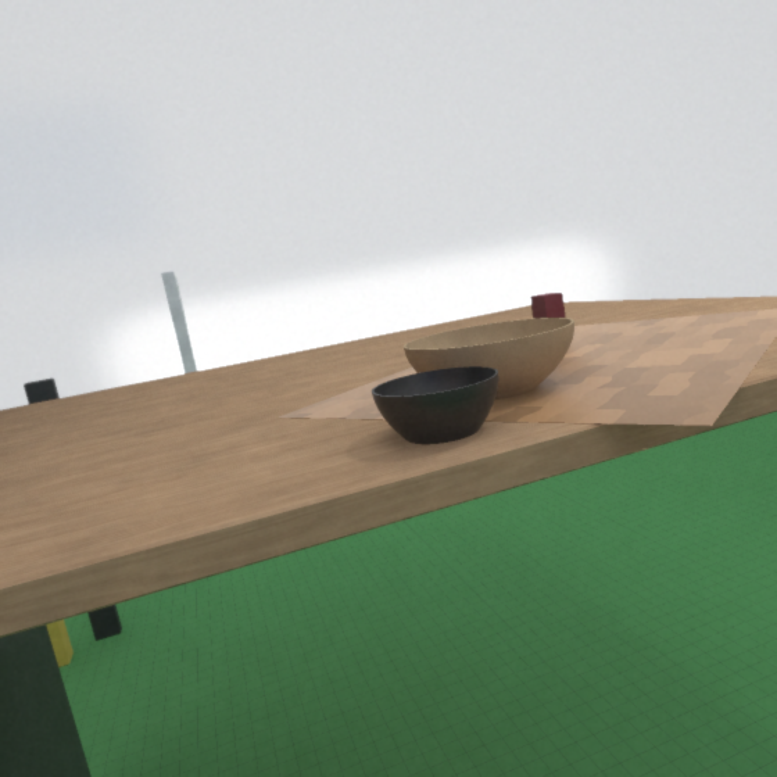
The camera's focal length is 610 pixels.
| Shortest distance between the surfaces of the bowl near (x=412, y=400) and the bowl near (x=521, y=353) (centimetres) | 1.0 |
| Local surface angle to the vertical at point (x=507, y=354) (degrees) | 17 |
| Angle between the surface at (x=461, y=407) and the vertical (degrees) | 19 |
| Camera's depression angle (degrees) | 10 |
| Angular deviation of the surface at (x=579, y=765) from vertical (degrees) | 90 |
